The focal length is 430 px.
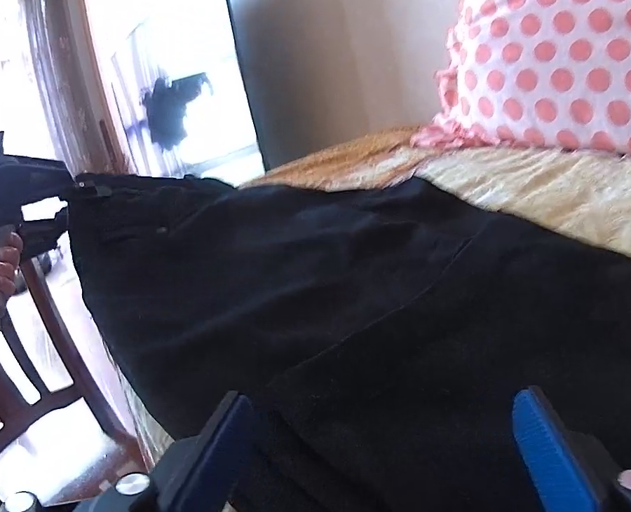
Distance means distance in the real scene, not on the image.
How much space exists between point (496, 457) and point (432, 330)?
0.257ft

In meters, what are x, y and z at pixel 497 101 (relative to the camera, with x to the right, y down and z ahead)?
(0.204, -0.183, 0.447)

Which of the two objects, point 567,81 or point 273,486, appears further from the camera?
point 567,81

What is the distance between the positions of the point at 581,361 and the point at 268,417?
13.9 cm

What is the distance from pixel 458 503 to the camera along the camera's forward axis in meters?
0.119

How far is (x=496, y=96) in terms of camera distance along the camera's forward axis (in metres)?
0.445

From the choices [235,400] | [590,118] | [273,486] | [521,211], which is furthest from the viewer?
[590,118]

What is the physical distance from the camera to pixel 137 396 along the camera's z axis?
21.9 cm

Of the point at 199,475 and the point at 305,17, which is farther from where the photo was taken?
the point at 305,17

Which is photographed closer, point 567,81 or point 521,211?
point 521,211

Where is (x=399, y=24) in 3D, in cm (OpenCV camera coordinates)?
(13.5, -41.7, 68.9)

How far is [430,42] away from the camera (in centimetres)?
66.0

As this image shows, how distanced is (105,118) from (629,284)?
2.884 meters

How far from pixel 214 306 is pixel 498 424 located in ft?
0.606

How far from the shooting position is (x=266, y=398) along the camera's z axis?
0.608ft

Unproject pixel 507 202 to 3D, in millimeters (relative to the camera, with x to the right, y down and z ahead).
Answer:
(154, -45, 325)

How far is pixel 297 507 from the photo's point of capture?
135mm

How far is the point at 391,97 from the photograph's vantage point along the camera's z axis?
2.542 ft

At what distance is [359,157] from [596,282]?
0.471m

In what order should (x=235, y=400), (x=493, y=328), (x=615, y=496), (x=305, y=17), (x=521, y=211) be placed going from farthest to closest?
1. (x=305, y=17)
2. (x=521, y=211)
3. (x=493, y=328)
4. (x=235, y=400)
5. (x=615, y=496)

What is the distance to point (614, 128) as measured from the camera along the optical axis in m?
0.361

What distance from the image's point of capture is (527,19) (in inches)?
15.69

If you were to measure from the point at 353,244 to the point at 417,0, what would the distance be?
0.572 m
